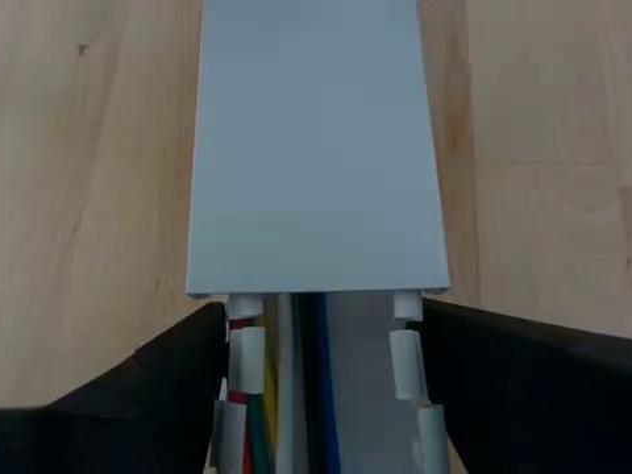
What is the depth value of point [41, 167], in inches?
It's 5.6 inches away.
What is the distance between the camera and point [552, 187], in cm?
Maybe 13.8 centimetres.
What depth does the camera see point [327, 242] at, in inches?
Its depth is about 3.4 inches.
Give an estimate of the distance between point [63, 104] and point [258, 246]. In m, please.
About 0.116 metres, straight-line.
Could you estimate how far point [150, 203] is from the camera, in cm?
Depth: 13.8 centimetres.
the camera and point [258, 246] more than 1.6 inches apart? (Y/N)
Y
